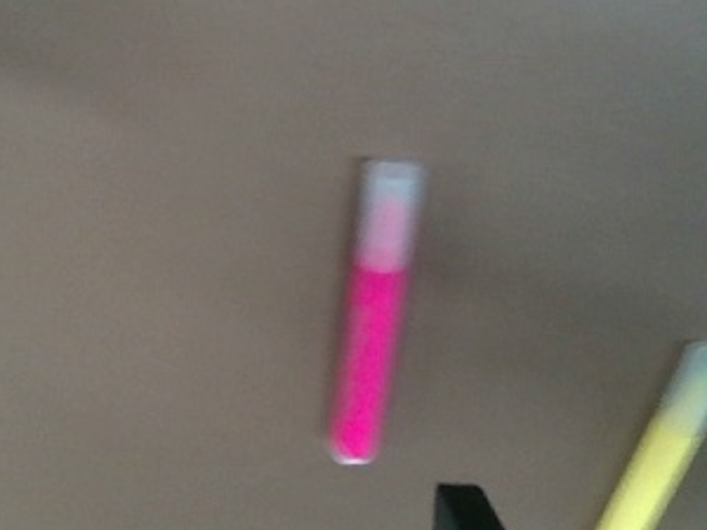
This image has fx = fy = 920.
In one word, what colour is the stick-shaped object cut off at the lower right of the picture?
Yellow
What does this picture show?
A blurry view looks down on a plain grey-brown surface with a bright pink marker-like stick in the middle and a yellow one partly in view at the lower right.
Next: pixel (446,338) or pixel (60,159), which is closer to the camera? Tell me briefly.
pixel (60,159)
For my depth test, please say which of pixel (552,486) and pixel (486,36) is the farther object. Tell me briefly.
pixel (552,486)
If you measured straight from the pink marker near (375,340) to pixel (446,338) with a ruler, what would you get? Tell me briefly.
Around 3.0 cm.
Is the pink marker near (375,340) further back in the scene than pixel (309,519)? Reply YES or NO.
NO
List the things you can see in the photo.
A pink marker-like stick, a yellow marker-like stick, a black gripper tip and a grey-brown surface.
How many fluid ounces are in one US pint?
16 fluid ounces
